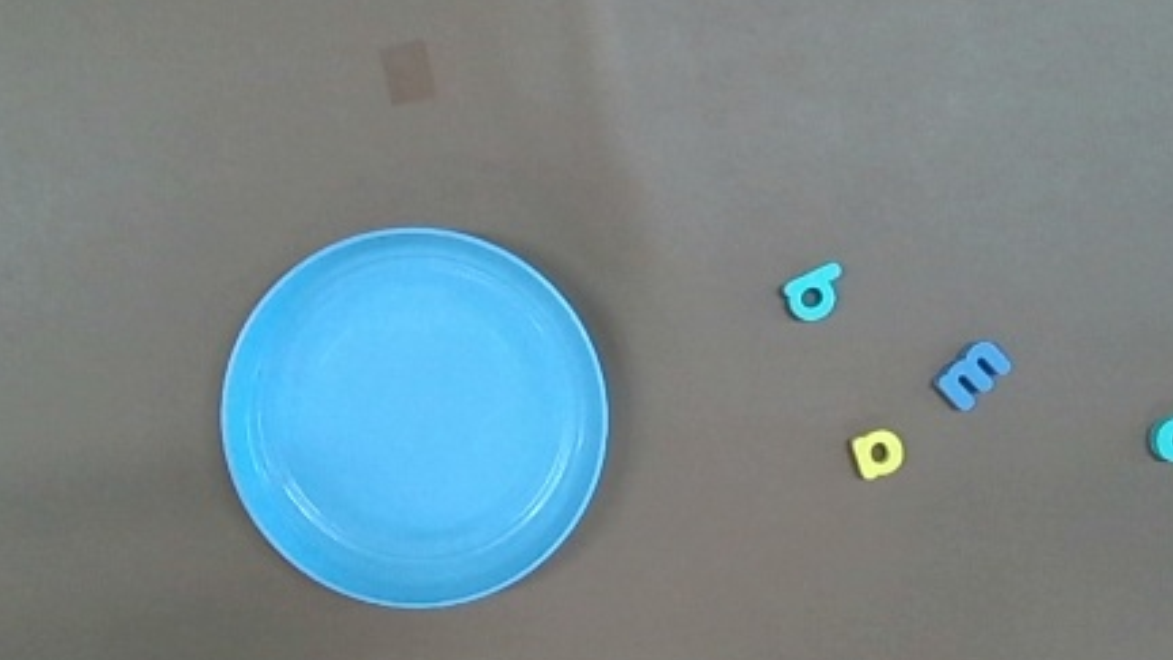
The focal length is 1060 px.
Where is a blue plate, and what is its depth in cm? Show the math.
Pixel: (414, 387)
Edges: (224, 418), (606, 418)
Span in the image = 606 - 224 = 382 px
True span ≈ 19.7 cm
Depth = focal length * true span / span in the image = 1060 * 19.7 / 382 = 54.7 cm
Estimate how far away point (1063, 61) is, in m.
0.548
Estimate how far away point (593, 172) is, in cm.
55.1
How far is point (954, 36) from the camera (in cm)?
54.6
